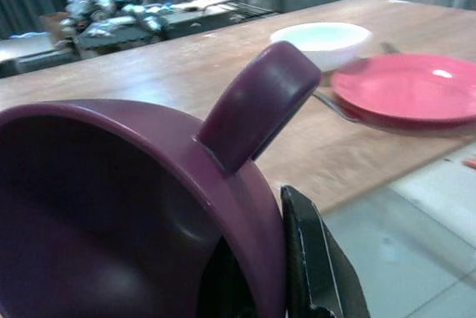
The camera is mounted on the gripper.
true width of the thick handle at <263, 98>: 1.4 centimetres.
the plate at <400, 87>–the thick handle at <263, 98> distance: 44.4 centimetres.
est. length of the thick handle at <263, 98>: 2.9 centimetres.
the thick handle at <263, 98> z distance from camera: 7.0 centimetres.
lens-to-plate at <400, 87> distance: 45.5 centimetres.
